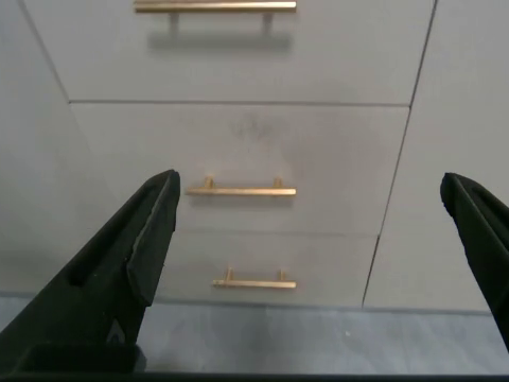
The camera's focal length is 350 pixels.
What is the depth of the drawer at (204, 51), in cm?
33.4
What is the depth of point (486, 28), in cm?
29.8
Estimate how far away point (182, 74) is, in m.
0.342
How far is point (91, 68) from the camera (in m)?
0.341
